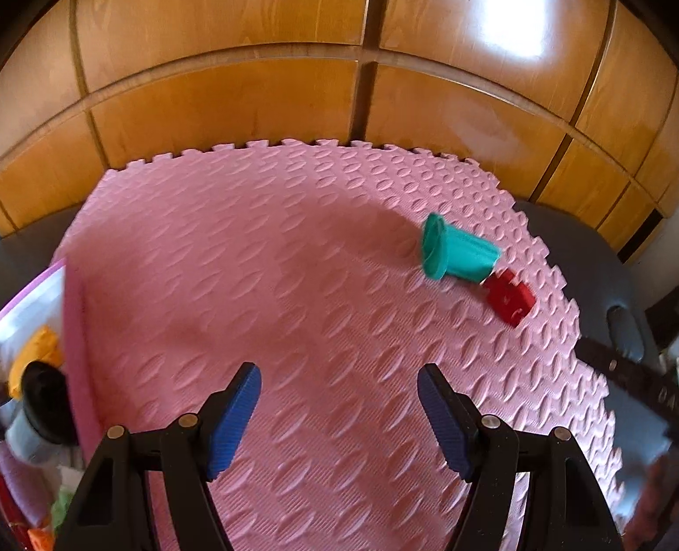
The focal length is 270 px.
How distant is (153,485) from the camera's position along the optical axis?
3.61 inches

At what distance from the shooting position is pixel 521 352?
178mm

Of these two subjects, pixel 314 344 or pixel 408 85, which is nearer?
pixel 314 344

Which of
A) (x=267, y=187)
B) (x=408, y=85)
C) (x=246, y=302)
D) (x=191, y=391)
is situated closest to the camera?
(x=191, y=391)

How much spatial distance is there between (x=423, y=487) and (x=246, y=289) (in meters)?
0.18

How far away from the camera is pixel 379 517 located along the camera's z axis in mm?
103

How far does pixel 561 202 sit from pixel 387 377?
600 millimetres

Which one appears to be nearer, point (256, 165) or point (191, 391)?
point (191, 391)

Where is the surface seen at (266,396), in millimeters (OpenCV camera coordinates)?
(-43, 70, 141)

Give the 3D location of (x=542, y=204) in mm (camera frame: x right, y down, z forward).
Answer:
(435, -162, 445)

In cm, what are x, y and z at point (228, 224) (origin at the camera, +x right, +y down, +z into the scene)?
(-9.6, -4.5, 21.8)

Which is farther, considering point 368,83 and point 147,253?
point 368,83

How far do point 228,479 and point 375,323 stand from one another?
0.450 feet

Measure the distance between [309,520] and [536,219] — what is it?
47.4cm

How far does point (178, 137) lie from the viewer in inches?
11.15

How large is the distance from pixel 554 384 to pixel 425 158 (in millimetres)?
317

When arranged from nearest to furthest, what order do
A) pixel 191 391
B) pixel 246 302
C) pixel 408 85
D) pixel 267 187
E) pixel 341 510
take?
pixel 341 510, pixel 191 391, pixel 246 302, pixel 267 187, pixel 408 85

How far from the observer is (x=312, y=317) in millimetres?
176

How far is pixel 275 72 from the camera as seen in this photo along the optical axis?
247 mm

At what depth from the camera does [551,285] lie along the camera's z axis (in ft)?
0.76

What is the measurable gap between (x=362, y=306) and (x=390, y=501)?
0.428 feet

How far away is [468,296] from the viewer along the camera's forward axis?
20.5 cm

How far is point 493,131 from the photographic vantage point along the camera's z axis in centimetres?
32.8
